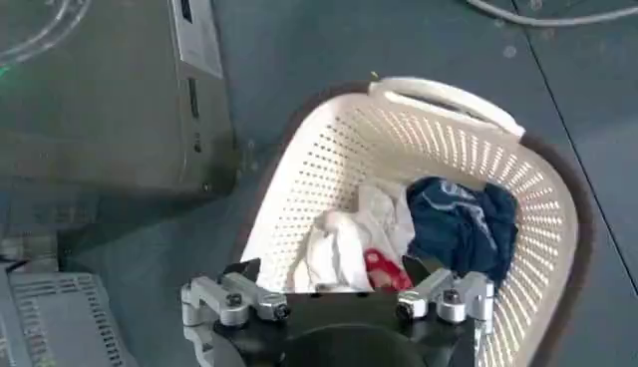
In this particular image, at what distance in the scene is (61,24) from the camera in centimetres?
41.4

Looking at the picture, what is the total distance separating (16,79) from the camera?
1.212 ft

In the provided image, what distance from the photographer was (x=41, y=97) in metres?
0.387

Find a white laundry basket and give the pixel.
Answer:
(497, 170)

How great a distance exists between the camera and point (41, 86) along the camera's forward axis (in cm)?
38.9

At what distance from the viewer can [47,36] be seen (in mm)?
400
